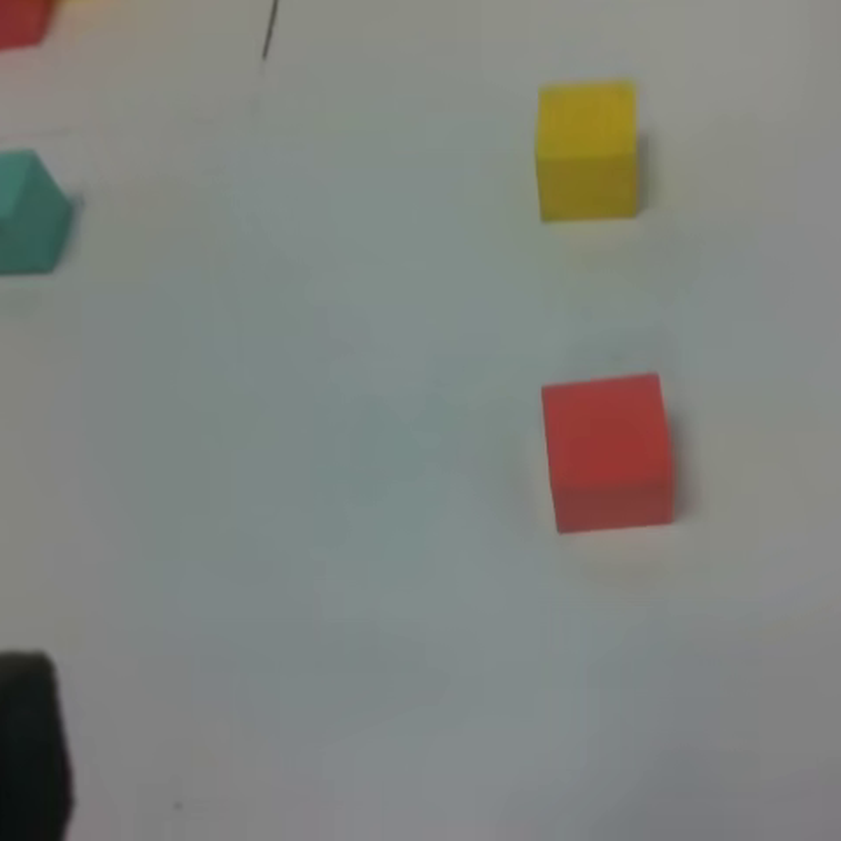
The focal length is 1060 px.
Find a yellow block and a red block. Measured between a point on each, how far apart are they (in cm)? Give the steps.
Yellow block: at (589, 151), depth ≈ 42.2 cm
Red block: at (607, 451), depth ≈ 35.2 cm
Difference in the image plane ≈ 11.6 cm
Depth difference = 42.2 - 35.2 = 7.0 cm
Distance = √(difference in the image plane² + depth difference²) = √(11.6² + 7.0²) = 13.5 cm
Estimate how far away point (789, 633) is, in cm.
35.2
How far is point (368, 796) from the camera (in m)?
0.342
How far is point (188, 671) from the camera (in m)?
0.372
